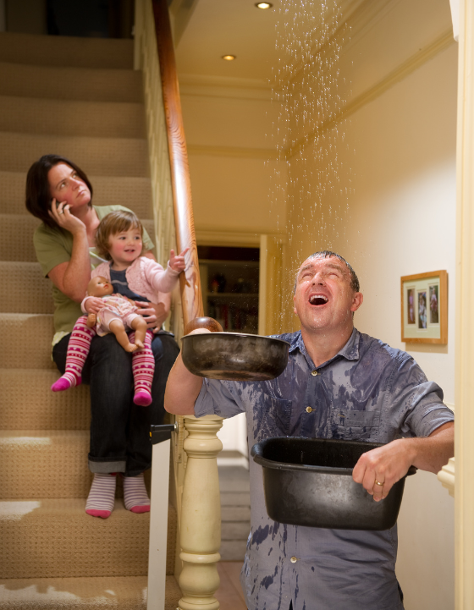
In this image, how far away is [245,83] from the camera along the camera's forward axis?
4.92 metres

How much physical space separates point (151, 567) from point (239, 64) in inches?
152

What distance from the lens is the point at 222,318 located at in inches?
272

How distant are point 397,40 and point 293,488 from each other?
2964 mm

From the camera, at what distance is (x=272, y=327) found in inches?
203

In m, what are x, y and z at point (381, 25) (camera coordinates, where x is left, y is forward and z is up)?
(-0.80, 3.55, 1.54)

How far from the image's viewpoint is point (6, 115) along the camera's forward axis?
12.6 feet

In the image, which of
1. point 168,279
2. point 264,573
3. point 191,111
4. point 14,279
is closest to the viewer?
point 264,573

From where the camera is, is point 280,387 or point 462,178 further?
point 280,387

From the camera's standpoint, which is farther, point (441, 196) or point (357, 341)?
point (441, 196)

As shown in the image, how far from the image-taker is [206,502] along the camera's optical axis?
175 centimetres

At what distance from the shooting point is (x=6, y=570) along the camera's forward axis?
2.09 meters

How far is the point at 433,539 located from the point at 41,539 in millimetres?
1858

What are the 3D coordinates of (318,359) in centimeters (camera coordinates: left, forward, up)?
(-18, 142, -12)

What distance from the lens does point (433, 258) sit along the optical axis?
306cm

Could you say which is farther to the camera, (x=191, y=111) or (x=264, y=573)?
(x=191, y=111)

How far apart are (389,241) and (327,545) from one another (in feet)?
8.10

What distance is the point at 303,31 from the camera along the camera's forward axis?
416 centimetres

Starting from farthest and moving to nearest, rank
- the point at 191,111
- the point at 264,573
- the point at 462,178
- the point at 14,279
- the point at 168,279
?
the point at 191,111 → the point at 14,279 → the point at 168,279 → the point at 264,573 → the point at 462,178

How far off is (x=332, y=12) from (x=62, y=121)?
5.69 feet

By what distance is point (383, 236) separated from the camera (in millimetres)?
3576

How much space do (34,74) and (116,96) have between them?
54 cm

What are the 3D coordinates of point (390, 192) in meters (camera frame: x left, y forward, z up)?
(-0.84, 3.49, 0.61)
